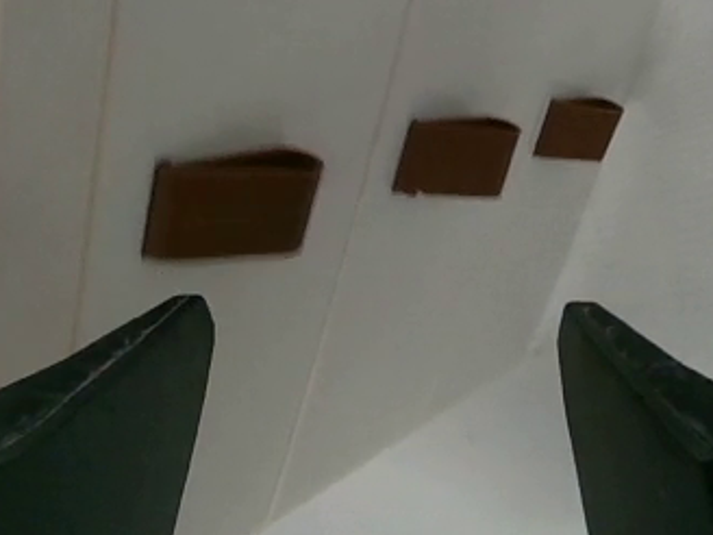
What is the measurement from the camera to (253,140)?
0.176 meters

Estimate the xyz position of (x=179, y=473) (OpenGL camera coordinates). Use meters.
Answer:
(-0.028, -0.032, -0.138)

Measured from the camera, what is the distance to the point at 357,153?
8.07 inches

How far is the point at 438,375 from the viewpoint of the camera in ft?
1.033

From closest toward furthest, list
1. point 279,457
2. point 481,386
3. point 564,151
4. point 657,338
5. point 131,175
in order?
point 131,175, point 279,457, point 564,151, point 657,338, point 481,386

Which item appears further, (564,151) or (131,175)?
(564,151)

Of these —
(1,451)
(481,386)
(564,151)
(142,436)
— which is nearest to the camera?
(1,451)

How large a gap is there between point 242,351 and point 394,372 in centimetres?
8.6

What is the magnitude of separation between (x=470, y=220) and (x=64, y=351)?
141 mm

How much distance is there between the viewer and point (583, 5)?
25.4 cm

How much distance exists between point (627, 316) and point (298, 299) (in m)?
0.170

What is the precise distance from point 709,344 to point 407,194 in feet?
0.505

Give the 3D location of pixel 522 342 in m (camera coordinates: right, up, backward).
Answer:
(0.071, -0.032, -0.361)

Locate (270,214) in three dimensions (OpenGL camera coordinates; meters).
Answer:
(-0.018, 0.012, -0.184)

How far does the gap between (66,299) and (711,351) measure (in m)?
0.244

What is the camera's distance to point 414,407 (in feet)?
1.038

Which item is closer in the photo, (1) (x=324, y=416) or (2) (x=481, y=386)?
(1) (x=324, y=416)

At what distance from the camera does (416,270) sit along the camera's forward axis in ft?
0.853

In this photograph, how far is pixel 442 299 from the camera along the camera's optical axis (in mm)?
284

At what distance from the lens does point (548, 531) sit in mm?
383

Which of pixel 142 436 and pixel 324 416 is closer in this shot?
pixel 142 436

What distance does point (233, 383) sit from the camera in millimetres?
216

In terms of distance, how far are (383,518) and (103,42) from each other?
0.359m
